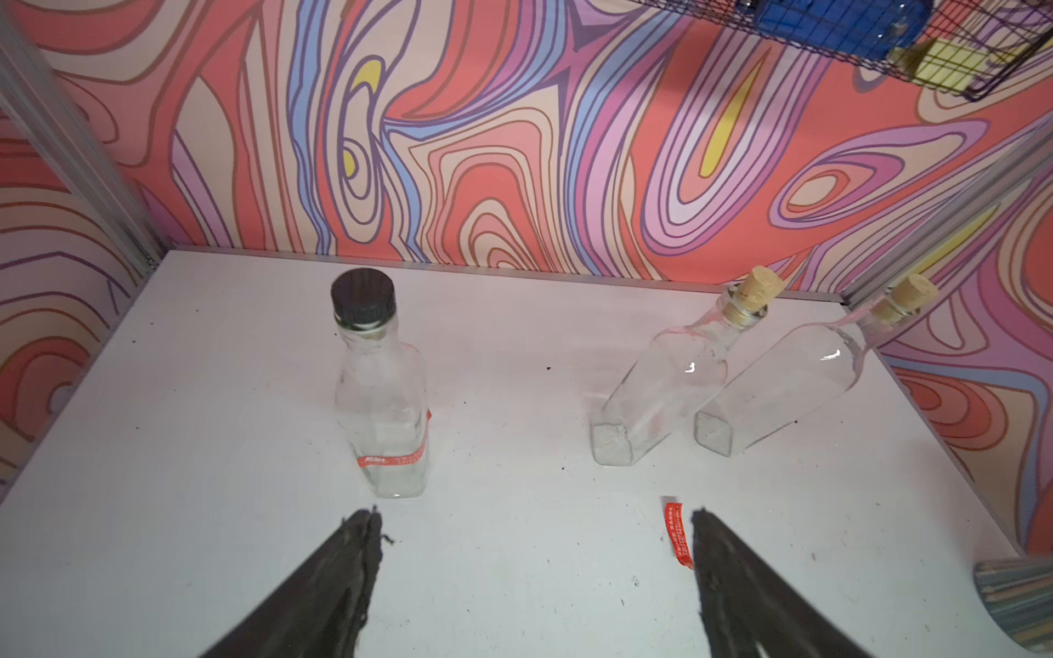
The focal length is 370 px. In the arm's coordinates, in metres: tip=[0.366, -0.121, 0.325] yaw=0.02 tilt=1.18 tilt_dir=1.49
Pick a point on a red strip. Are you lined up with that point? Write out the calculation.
Red strip: at (674, 522)
Going straight down, the gripper lands at: (451, 620)
Gap right in the picture ≈ 0.238 m
Gap up in the picture ≈ 0.083 m
Picture right, in the arm's axes = (cos(yaw), sin(yaw)) = (cos(0.02), sin(0.02)) = (1.000, 0.020)
Picture up, in the arm's axes = (-sin(yaw), cos(yaw)) = (-0.020, 1.000)
Move = gap right * picture right + gap up * picture up = 0.238 * (1.000, 0.020) + 0.083 * (-0.020, 1.000) = (0.236, 0.088) m
New position = tip + move = (0.366, -0.121) + (0.236, 0.088) = (0.602, -0.033) m
Distance to move = sqrt(0.236^2 + 0.088^2) = 0.252 m
Lined up (within 0.02 m)? 0.252 >= 0.02, so no
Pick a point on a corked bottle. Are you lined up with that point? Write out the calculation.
Corked bottle: at (809, 368)
Going straight down, the gripper lands at: (451, 620)
Gap right in the picture ≈ 0.299 m
Gap up in the picture ≈ 0.167 m
Picture right, in the arm's axes = (cos(yaw), sin(yaw)) = (cos(0.02), sin(0.02)) = (1.000, 0.020)
Picture up, in the arm's axes = (-sin(yaw), cos(yaw)) = (-0.020, 1.000)
Move = gap right * picture right + gap up * picture up = 0.299 * (1.000, 0.020) + 0.167 * (-0.020, 1.000) = (0.296, 0.173) m
New position = tip + move = (0.366, -0.121) + (0.296, 0.173) = (0.662, 0.052) m
Distance to move = sqrt(0.296^2 + 0.173^2) = 0.343 m
Lined up (within 0.02 m)? 0.343 >= 0.02, so no
